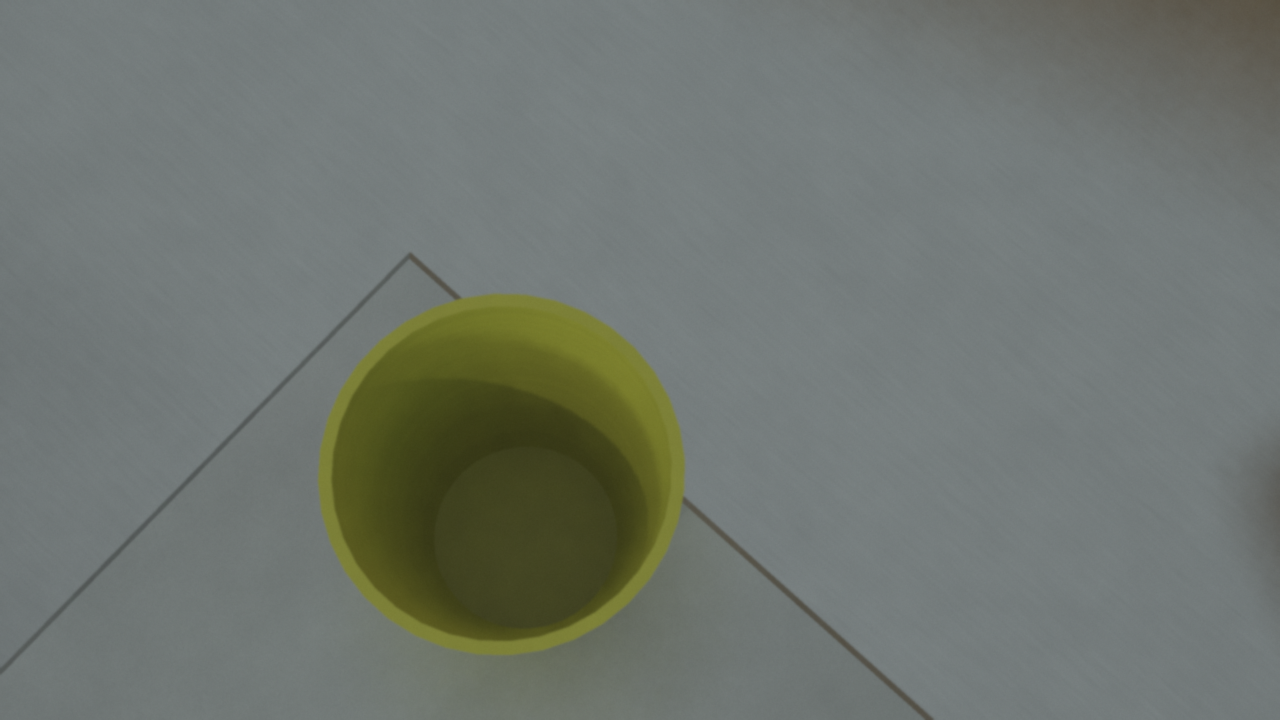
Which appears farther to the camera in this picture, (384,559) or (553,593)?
(553,593)

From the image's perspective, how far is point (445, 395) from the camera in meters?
0.44

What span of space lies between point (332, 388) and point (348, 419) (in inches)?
4.32

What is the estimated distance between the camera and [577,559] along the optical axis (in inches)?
19.28

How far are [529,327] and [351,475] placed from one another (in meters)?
0.05

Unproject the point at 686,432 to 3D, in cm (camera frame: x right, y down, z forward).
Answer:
(3.6, 5.7, 138.5)

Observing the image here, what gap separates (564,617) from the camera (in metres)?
0.49

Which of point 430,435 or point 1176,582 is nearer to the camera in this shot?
point 430,435

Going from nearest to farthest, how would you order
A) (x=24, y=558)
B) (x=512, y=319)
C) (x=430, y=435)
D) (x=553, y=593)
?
(x=512, y=319) < (x=430, y=435) < (x=553, y=593) < (x=24, y=558)

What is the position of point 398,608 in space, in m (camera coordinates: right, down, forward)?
(-0.052, 0.054, 0.384)

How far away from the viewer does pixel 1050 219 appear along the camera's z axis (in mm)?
1430

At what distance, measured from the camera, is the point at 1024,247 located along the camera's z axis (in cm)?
142.5

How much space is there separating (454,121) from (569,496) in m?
0.99

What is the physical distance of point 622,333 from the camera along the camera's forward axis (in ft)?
4.61

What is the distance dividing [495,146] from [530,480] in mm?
971

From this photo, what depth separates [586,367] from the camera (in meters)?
0.42

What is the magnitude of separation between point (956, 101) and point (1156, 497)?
1.173ft

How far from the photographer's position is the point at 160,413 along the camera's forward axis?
4.540 ft

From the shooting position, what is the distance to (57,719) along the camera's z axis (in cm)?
48.2

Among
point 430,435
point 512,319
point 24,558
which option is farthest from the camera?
point 24,558

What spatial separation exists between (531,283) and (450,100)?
17.0 centimetres

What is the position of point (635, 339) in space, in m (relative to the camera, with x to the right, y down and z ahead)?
(-0.004, -0.016, 1.402)

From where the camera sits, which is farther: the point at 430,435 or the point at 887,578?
the point at 887,578
